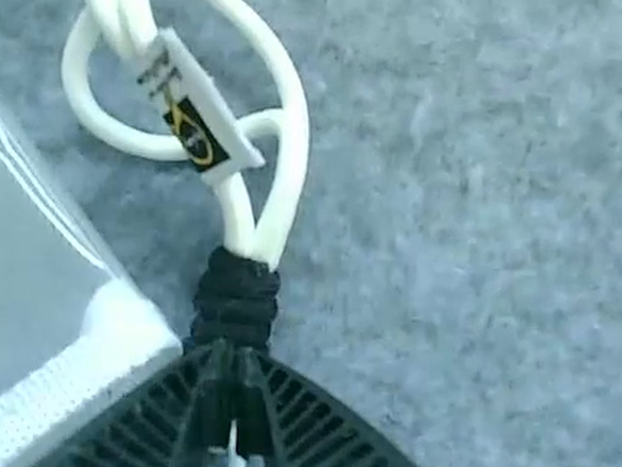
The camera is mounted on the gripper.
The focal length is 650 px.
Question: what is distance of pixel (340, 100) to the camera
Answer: 0.160 m

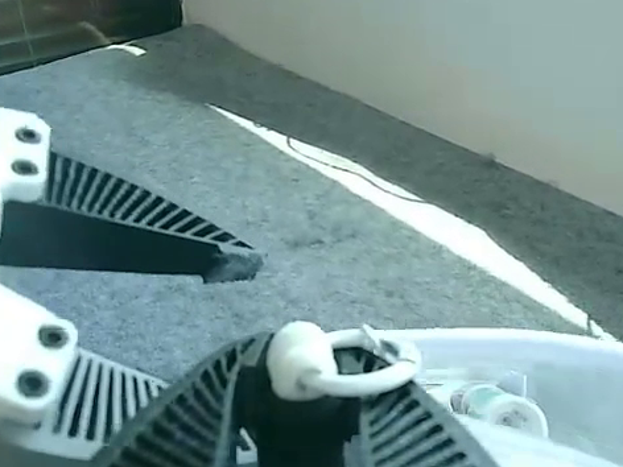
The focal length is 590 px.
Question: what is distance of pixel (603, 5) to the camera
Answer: 0.437 m

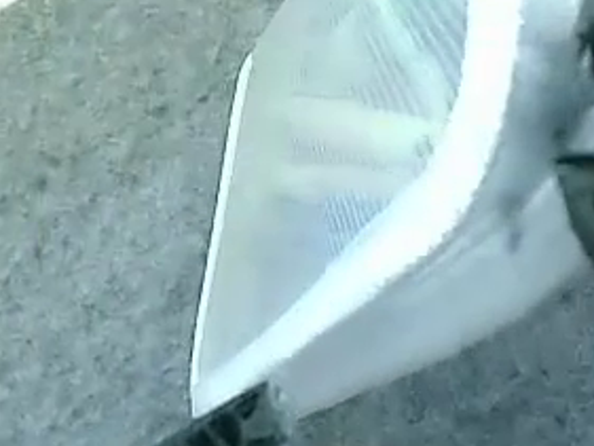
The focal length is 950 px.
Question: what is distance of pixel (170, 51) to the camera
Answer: 0.355 m

